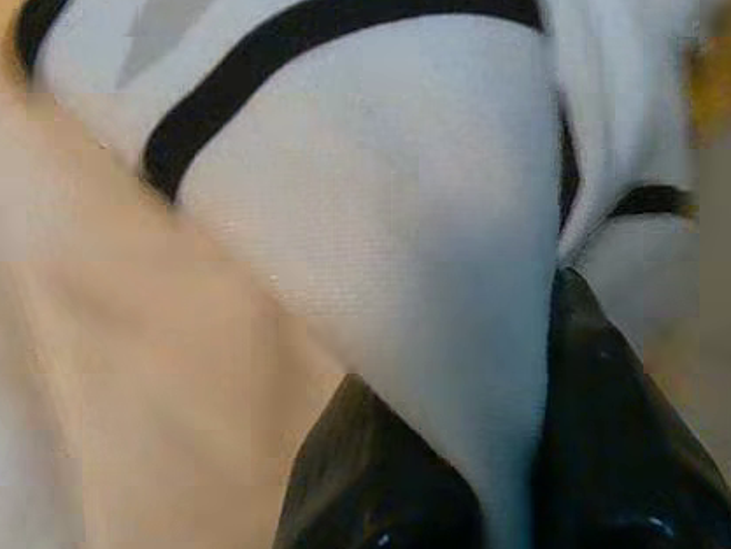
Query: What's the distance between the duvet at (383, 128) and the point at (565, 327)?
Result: 26 mm
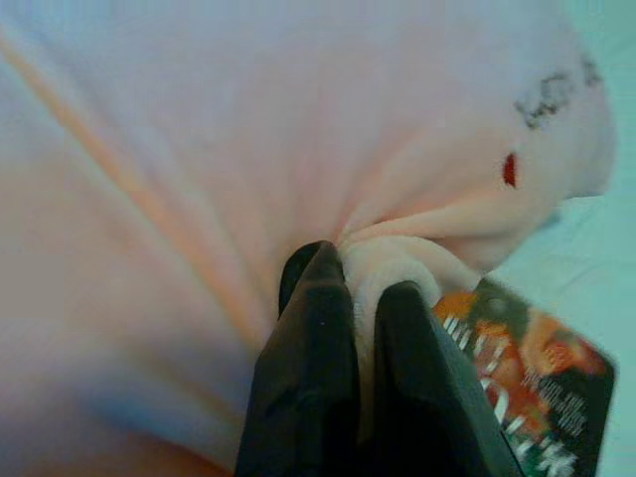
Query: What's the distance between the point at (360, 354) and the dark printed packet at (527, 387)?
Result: 188 mm
